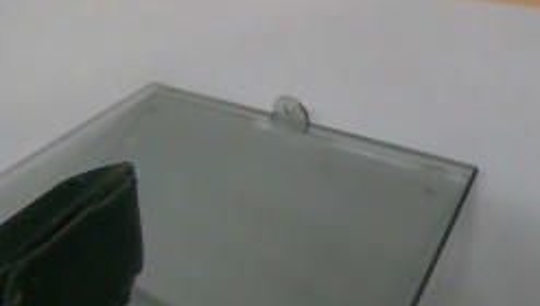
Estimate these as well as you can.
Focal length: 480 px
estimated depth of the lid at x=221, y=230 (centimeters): 20.5
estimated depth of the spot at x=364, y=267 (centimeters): 17.6
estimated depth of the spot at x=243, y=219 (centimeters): 20.5
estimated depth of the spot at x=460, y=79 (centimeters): 21.8
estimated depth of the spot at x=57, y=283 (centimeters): 6.6
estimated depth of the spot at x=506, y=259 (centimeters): 16.2
